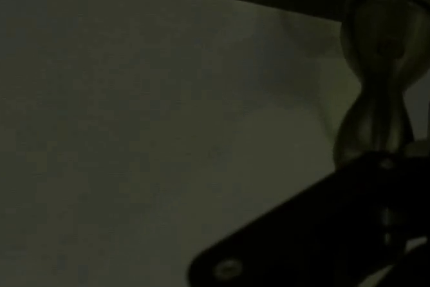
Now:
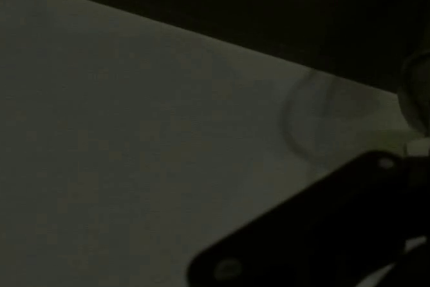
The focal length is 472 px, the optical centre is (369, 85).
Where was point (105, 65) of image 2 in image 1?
[30, 24]
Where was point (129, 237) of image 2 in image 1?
[88, 205]
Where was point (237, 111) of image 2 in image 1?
[184, 61]
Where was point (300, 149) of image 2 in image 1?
[257, 96]
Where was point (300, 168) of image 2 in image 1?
[259, 116]
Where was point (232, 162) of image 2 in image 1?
[185, 117]
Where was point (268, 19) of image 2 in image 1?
out of view
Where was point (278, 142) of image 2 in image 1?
[232, 91]
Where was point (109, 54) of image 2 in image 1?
[32, 10]
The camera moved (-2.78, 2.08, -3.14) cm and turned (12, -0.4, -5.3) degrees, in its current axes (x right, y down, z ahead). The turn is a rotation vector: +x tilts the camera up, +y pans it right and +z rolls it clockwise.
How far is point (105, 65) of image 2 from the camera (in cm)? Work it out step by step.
Match in image 1: (30, 24)
Lens distortion: small
Without the rotation = (30, 24) rotated by (-12, 0.4, 5.3) degrees = (41, 93)
Disparity in x = 41 - 105 = -64 px
Pixels from centre = 41 - 369 = -328 px
Depth = (focal length · move right - pixels from centre · move ahead) / disparity = (472 · (-2.78) - (-328) · (-3.14)) / (-64) = (-1312.16 - 1029.92) / (-64) = -2342.08 / (-64) = 36.6 cm
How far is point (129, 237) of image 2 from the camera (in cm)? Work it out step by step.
Match in image 1: (88, 205)
Lens distortion: small
Without the rotation = (88, 205) rotated by (-12, 0.4, 5.3) degrees = (57, 288)
Disparity in x = 57 - 129 = -72 px
Pixels from centre = 57 - 369 = -312 px
Depth = (focal length · move right - pixels from centre · move ahead) / disparity = (472 · (-2.78) - (-312) · (-3.14)) / (-72) = (-1312.16 - 979.68) / (-72) = -2291.84 / (-72) = 31.8 cm
